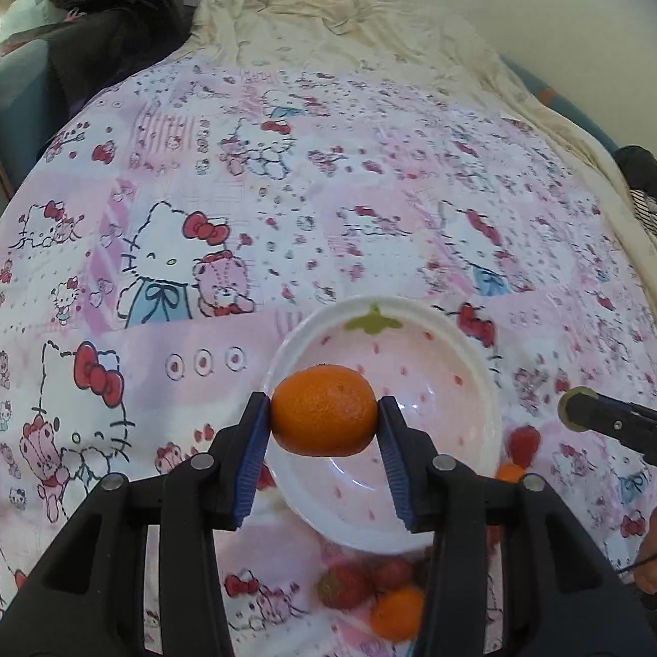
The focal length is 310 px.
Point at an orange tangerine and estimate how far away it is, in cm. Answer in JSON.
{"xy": [322, 411], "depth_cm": 10.2}
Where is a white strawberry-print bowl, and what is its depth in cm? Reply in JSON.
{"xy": [439, 371], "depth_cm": 25.8}
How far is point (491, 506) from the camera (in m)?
0.060
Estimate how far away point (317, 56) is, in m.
0.604
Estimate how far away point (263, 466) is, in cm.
18.7
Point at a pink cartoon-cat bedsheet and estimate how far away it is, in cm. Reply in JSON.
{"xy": [199, 282], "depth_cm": 21.8}
